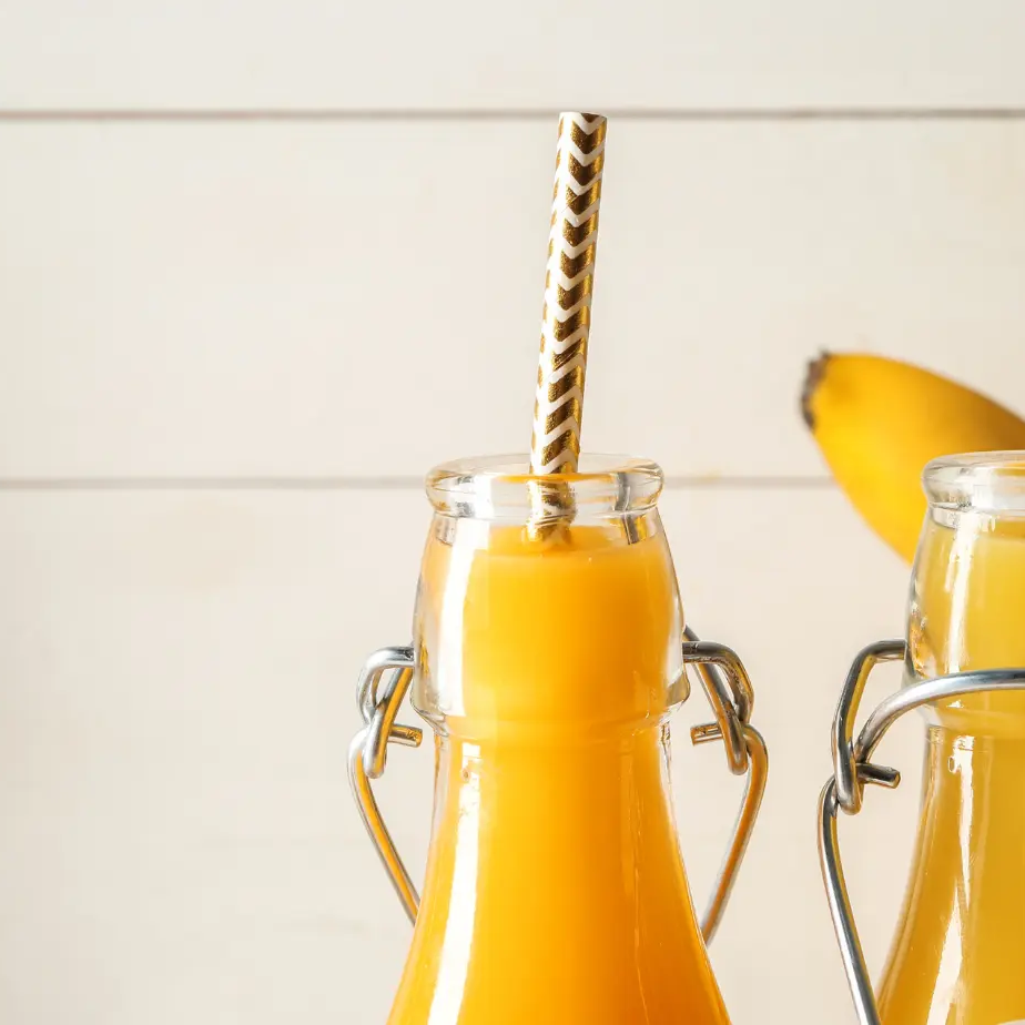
How far are the gold chevron straw near 567,320 and the metal wire clasp near 702,667 from each other (inches)? Use a full sentence. In the real scene, the gold chevron straw near 567,320 and the metal wire clasp near 702,667 are separated by 2.5 inches, point to point.
How far are the surface at 996,622 and the surface at 385,274 from each other (inches)? Use a full sentence. In the real scene, the surface at 996,622 and the surface at 385,274 are separated by 8.2 inches, point to point.
How far are the surface at 31,114 and the surface at 108,803 from each other (inches)? Use a full sentence. In the real scene, the surface at 31,114 and the surface at 108,803 are separated by 5.9 inches, point to point.
Is the separation between the metal wire clasp near 702,667 and the camera under 30 inches? Reply YES or NO. YES
Depth estimate for the gold chevron straw near 567,320, please. Measure in inches. Use a full sentence. The image puts the gold chevron straw near 567,320 at a depth of 9.9 inches.
Range to the surface at 385,274 (inches)? Use a full sentence. The estimated depth of the surface at 385,274 from the camera is 16.8 inches.
Tell me: the surface at 996,622 or the surface at 108,803, which is nearer the camera? Use a full sentence. Between the surface at 996,622 and the surface at 108,803, the one more in the foreground is the surface at 996,622.
